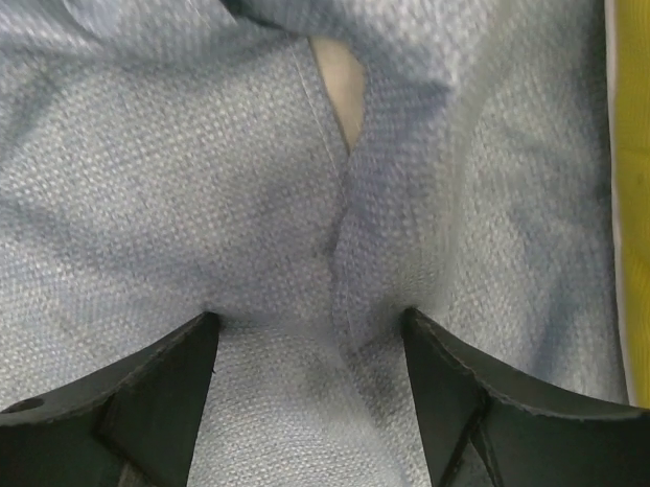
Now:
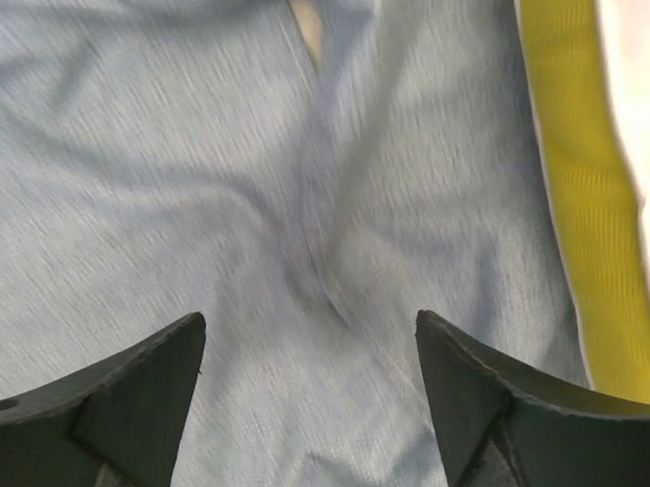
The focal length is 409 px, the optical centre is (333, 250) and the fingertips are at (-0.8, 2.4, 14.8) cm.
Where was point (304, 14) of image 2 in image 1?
[330, 58]
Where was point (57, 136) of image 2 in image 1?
[1, 184]
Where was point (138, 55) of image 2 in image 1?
[114, 98]
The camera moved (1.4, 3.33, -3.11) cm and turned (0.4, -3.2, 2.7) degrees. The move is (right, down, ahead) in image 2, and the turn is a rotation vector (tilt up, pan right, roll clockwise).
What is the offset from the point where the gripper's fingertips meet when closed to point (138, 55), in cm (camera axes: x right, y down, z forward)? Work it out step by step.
In image 1: (114, 98)
Lens distortion: small
With the camera's turn undone = (114, 98) rotated by (-0.4, 3.2, -2.7) degrees = (136, 115)
Disparity in y = 115 − 55 = 60 px
Pixels from centre = 115 − 250 = -135 px
Depth = (focal length × move down − pixels from centre × move ahead) / disparity = (409 × 3.33 − (-135) × (-3.11)) / 60 = (1361.97 − 419.85) / 60 = 942.12 / 60 = 15.7 cm
Right of the camera ≈ -7.6 cm
Down from the camera ≈ -7.6 cm
From the fingertips = (right, down, depth) − fingertips = (-7.6, -7.6, 15.7) − (-0.8, 2.4, 14.8) = (-6.8, -10.0, 0.9) cm
Between the fingers? no
